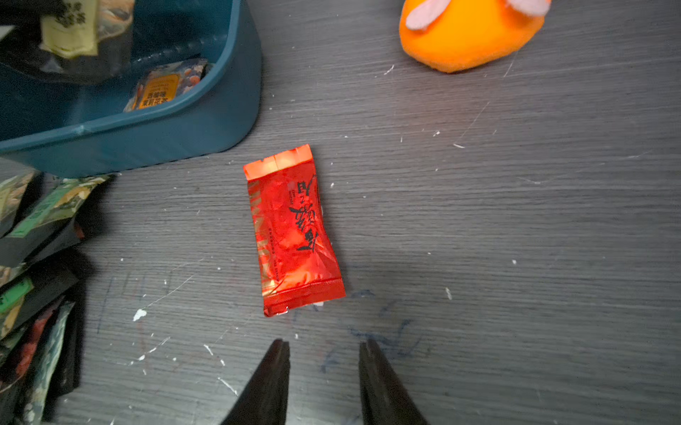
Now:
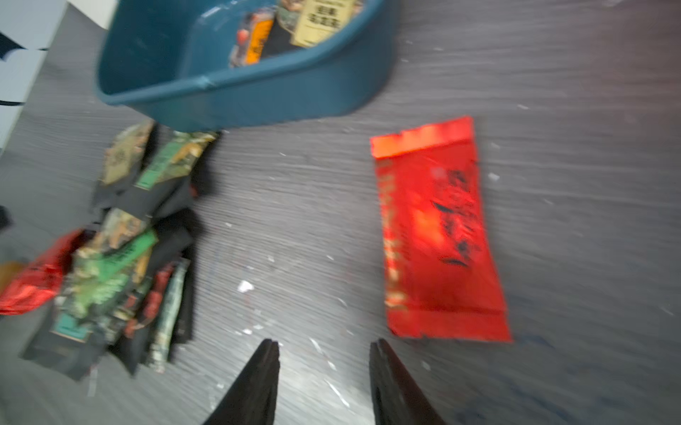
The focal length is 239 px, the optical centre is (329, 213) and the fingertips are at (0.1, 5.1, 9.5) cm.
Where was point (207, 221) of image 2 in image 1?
[98, 260]
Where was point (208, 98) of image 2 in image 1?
[93, 143]
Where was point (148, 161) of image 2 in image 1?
[29, 211]
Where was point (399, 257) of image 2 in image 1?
[268, 253]
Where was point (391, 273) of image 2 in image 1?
[264, 268]
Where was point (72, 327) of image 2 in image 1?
out of view
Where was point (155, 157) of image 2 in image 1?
[37, 205]
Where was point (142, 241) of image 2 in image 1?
[13, 291]
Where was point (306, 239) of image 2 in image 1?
[197, 257]
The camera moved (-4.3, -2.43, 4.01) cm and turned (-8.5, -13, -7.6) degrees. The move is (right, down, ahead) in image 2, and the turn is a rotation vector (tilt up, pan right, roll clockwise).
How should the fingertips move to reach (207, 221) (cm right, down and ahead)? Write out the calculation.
Same point in image 1: (98, 260)
Lens distortion: small, but non-square pixels can throw off triangulation
Estimated depth ≈ 20.0 cm
Right of the camera = (x - centre x) * depth / focal length = (207 - 329) * 20.0 / 239 = -10.2 cm
Down from the camera = (y - centre y) * depth / focal length = (221 - 213) * 20.0 / 239 = 0.7 cm
From the fingertips = (right, down, depth) - fingertips = (-10.2, 0.7, 20.0) - (0.1, 5.1, 9.5) = (-10.3, -4.4, 10.5) cm
Between the fingers? no
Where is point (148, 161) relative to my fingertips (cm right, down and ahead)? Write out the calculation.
Same point in image 1: (29, 211)
Lens distortion: small, but non-square pixels can throw off triangulation
Estimated depth ≈ 23.7 cm
Right of the camera ≈ -18.0 cm
Down from the camera ≈ -4.8 cm
From the fingertips = (right, down, depth) - fingertips = (-18.0, -4.8, 23.7) - (0.1, 5.1, 9.5) = (-18.1, -9.9, 14.2) cm
Between the fingers? no
